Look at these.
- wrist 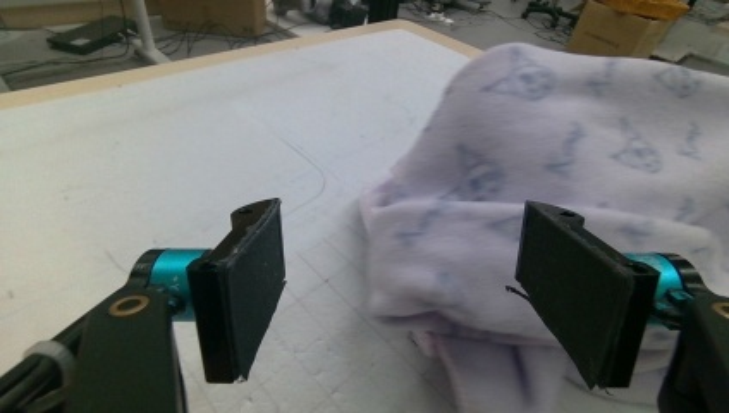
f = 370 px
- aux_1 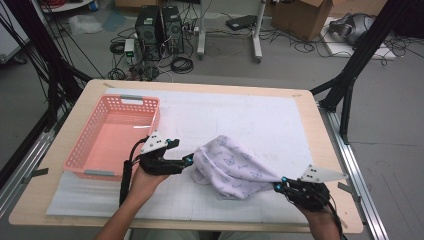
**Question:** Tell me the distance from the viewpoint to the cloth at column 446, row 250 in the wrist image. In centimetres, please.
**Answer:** 15.6

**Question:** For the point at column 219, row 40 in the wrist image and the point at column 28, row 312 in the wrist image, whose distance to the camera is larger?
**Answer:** point at column 219, row 40 in the wrist image

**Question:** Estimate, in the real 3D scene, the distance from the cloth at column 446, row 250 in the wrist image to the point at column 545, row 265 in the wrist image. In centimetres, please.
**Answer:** 6.5

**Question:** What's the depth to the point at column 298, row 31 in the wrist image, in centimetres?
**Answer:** 224.0

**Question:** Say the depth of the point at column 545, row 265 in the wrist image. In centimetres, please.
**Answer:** 9.1

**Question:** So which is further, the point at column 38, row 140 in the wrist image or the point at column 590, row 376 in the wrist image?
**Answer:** point at column 38, row 140 in the wrist image

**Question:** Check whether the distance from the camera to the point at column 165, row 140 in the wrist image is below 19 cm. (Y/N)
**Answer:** N

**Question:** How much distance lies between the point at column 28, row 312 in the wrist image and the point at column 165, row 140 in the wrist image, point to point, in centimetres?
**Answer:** 15.1

